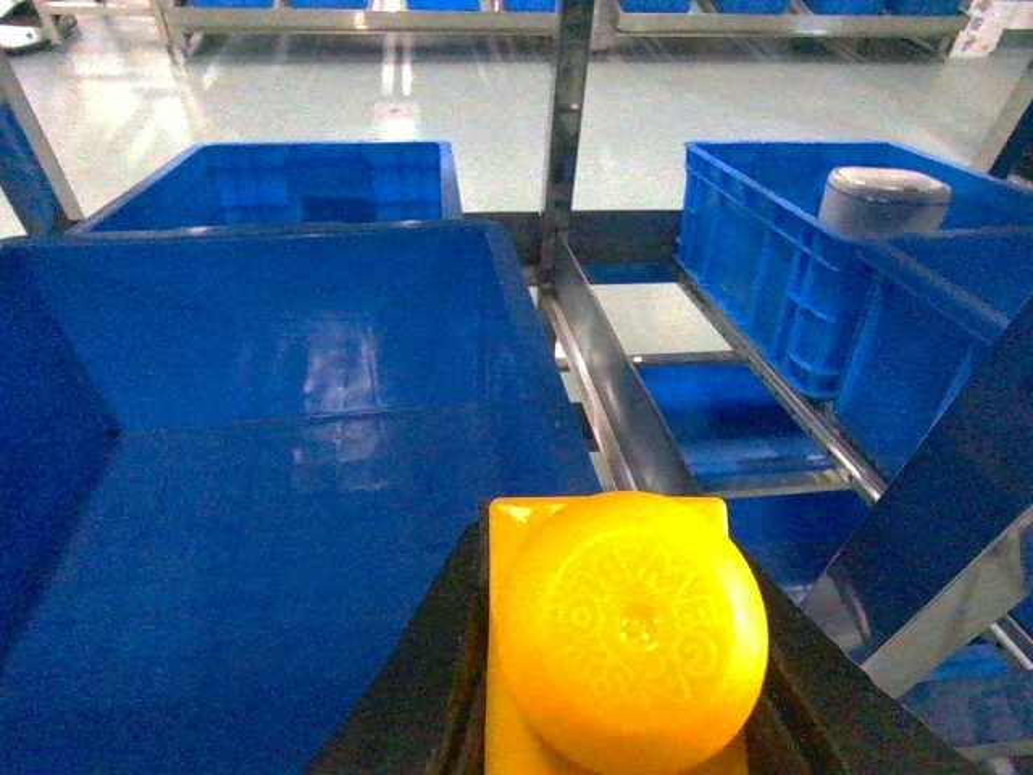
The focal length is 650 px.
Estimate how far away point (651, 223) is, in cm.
97.6
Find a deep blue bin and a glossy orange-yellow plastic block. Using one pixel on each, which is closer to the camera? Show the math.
Deep blue bin: at (223, 184), depth ≈ 86.2 cm
Glossy orange-yellow plastic block: at (630, 633), depth ≈ 6.3 cm
Comparison: 6.3 < 86.2
Answer: glossy orange-yellow plastic block
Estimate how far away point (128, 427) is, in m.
0.540
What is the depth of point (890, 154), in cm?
94.4
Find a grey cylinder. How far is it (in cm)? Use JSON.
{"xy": [869, 201], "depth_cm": 78.4}
